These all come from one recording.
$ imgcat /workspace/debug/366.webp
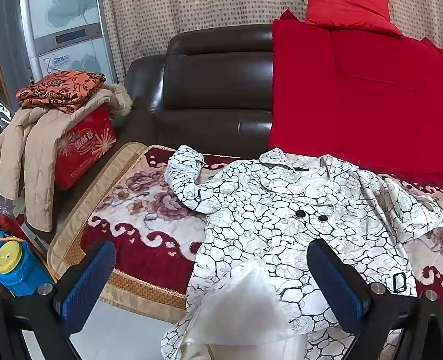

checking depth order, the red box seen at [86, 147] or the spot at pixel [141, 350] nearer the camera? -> the spot at pixel [141, 350]
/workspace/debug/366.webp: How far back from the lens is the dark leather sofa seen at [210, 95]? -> roughly 81.8 centimetres
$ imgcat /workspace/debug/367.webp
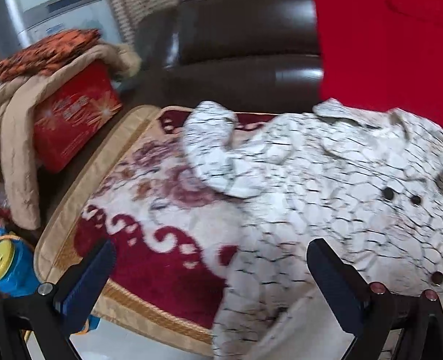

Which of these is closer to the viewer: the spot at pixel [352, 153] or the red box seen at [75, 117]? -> the spot at pixel [352, 153]
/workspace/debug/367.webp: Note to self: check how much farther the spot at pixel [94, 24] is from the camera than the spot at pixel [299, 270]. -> roughly 48.1 centimetres
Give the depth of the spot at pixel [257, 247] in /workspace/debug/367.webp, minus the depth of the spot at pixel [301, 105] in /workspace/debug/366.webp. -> -44.3 centimetres
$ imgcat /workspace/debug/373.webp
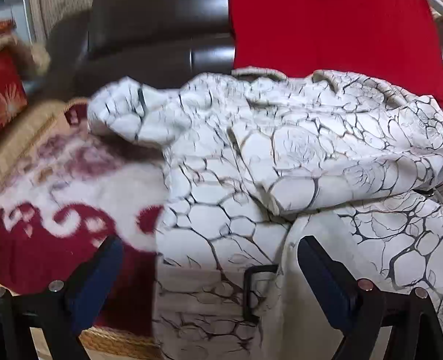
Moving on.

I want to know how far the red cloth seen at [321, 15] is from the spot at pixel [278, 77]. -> roughly 35.0 centimetres
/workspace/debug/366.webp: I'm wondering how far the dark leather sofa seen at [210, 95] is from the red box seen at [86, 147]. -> roughly 49.1 centimetres
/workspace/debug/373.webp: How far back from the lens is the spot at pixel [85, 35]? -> roughly 55.0 centimetres
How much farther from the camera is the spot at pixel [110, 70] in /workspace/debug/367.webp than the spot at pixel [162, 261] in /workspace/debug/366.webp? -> 10.9 centimetres
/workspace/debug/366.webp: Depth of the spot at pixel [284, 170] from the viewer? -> roughly 58.8 centimetres
